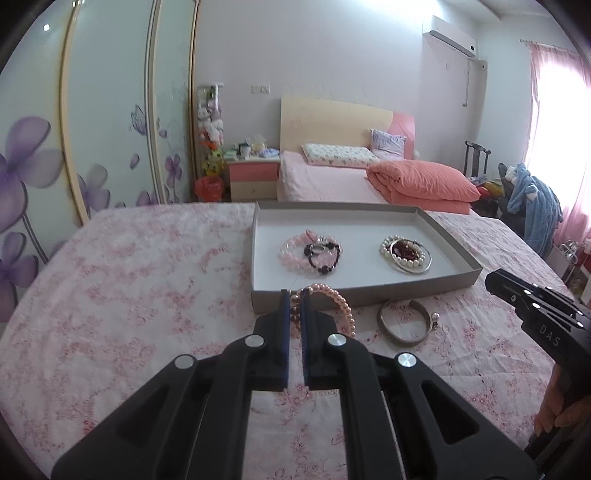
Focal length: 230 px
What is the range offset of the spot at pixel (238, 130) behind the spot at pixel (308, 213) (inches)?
64.0

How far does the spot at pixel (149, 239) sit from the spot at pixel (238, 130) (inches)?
80.5

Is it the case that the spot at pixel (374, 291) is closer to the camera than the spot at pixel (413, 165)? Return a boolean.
True

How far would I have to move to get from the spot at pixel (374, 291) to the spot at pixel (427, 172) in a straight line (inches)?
51.3

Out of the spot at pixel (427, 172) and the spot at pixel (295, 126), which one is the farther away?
spot at pixel (295, 126)

